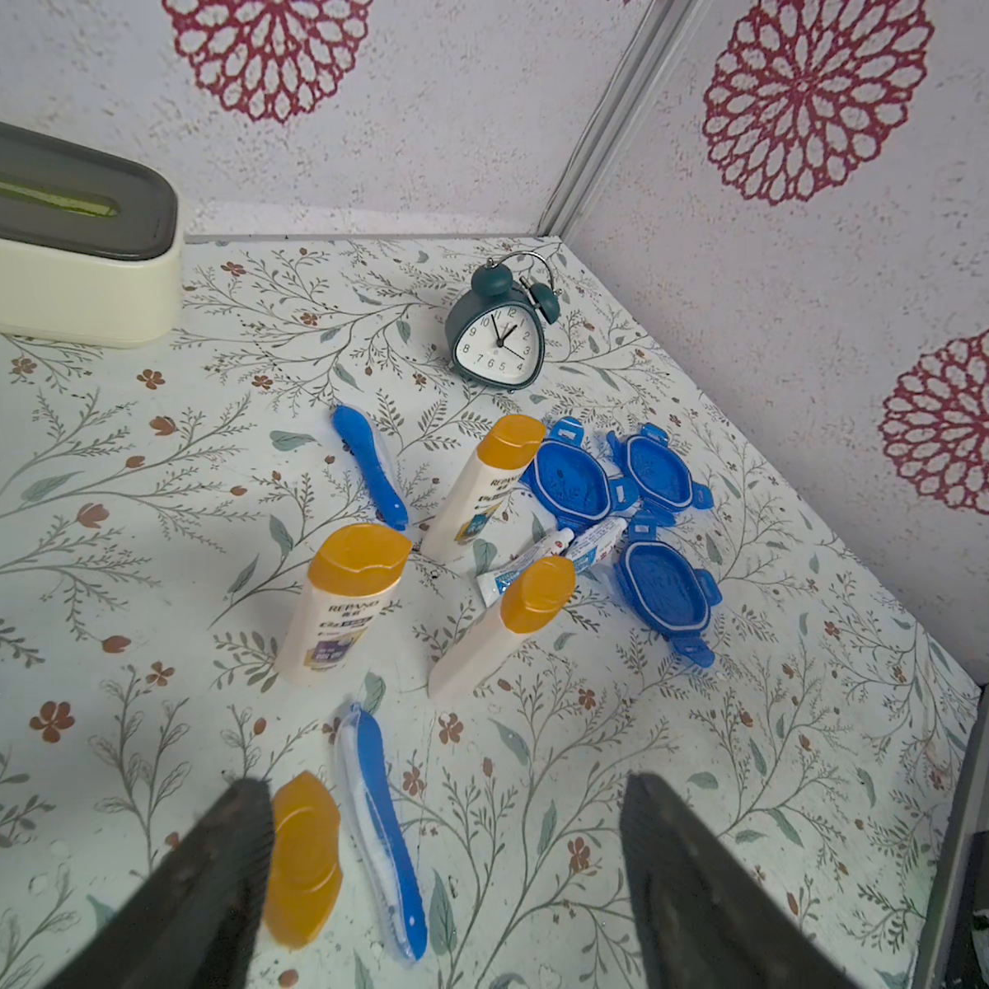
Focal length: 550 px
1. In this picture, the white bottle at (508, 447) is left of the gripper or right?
Right.
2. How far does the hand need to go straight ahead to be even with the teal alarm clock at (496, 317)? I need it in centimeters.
About 42.0 cm.
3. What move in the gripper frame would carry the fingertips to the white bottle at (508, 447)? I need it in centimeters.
Right by 2.6 cm, down by 3.4 cm and forward by 22.8 cm.
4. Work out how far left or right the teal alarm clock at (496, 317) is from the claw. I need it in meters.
Right by 0.030 m.
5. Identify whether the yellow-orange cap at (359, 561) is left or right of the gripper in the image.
Left.
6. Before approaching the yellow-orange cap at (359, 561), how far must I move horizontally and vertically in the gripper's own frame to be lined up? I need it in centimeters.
Left by 4.2 cm and down by 4.0 cm.
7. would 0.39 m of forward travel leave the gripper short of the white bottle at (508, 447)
Nope.
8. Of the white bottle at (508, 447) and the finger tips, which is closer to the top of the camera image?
The white bottle at (508, 447).
